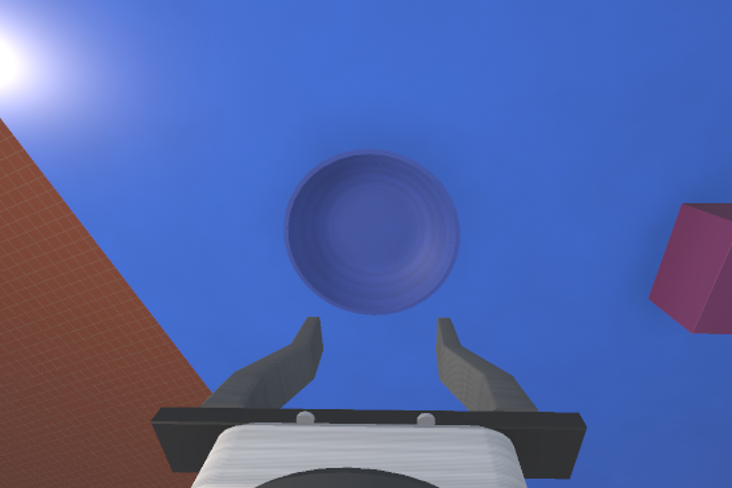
Homework: in the wrist camera image, how far above or below the gripper axis is the bowl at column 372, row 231 (millimetres)? No need to be exact. Answer in a sentence.
In the gripper's own frame, the bowl's up/down displacement from the approach line is 7 millimetres up.
Please report the left/right offset of the block from the gripper. Measure in millimetres. No need to be exact. Answer in a sentence.
In the left-right direction, the block is displaced from the claw by 206 millimetres to the right.
What is the spot at column 636, row 51's position relative to the fingertips, in the tool frame (millimetres)? No need to be exact. Answer in a sentence.
To touch the spot at column 636, row 51, the robot must shift its gripper 148 millimetres to the right, 120 millimetres up and 118 millimetres forward.
Would moving the gripper 200 millimetres in its pointing direction leave it still before the block? True or false?
False
